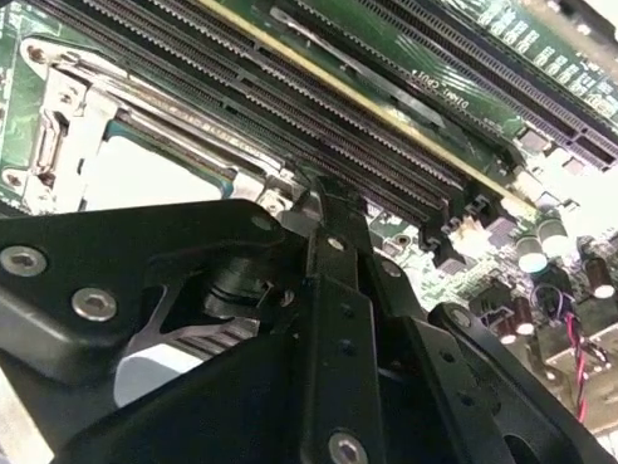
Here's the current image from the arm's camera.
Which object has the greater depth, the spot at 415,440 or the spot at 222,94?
The spot at 222,94

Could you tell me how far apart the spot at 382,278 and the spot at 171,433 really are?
7.0 centimeters

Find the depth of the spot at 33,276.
6.8 centimeters

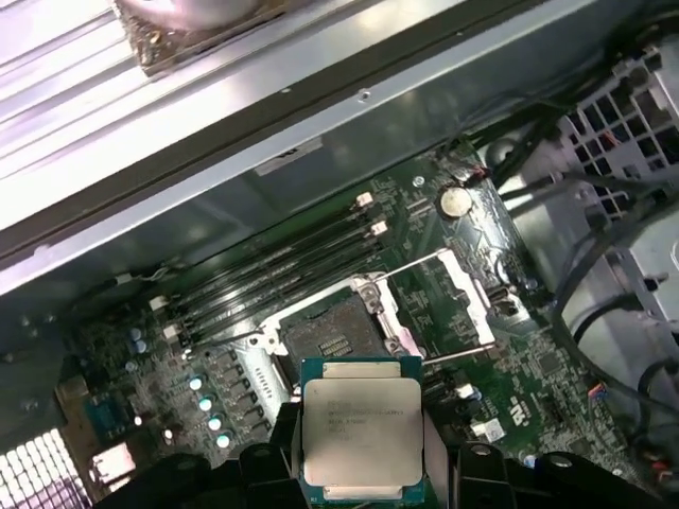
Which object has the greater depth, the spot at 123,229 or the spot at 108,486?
The spot at 108,486

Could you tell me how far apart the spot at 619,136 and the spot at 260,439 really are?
28.8 centimeters

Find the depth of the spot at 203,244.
25.7 centimeters

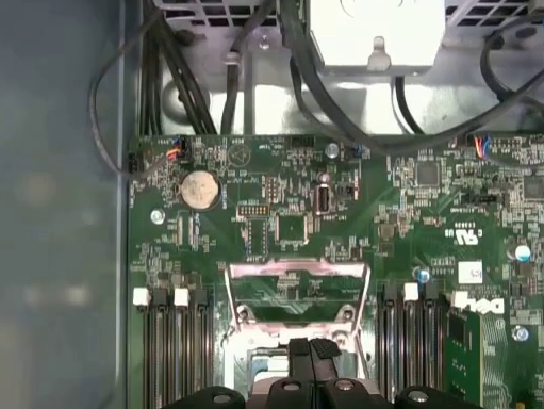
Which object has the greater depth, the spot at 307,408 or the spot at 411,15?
The spot at 411,15

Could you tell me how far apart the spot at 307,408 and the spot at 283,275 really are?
12.5 centimeters

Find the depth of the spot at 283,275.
22.7 centimeters

